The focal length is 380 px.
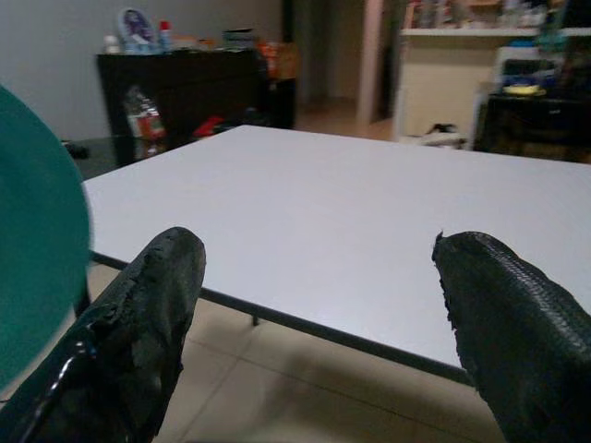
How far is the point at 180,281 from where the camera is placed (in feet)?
0.275

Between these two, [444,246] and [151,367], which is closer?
[151,367]

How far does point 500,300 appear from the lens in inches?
2.87

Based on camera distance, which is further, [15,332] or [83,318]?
[15,332]

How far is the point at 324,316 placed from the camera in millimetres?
340

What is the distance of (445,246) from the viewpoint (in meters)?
0.094

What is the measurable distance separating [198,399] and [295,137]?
692 mm

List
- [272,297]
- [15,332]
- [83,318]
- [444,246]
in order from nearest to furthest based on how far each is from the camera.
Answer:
[83,318], [444,246], [15,332], [272,297]

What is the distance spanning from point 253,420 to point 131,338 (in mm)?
938

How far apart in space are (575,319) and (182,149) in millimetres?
857

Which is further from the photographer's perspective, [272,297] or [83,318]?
[272,297]

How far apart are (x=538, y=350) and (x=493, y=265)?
0.019 m

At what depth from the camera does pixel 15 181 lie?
0.232m

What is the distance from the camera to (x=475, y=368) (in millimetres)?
83

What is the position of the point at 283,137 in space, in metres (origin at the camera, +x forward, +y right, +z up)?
(0.909, -0.031, 0.194)

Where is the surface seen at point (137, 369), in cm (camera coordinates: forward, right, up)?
(6.5, -2.7, -2.6)

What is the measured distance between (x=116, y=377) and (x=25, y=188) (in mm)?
228

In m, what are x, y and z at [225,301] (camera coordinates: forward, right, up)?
(0.366, -0.068, -0.082)

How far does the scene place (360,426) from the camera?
87.8 centimetres

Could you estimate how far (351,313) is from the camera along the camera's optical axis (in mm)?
342

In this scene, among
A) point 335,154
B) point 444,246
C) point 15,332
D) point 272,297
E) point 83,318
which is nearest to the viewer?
point 83,318

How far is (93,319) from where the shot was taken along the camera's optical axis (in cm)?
6.0
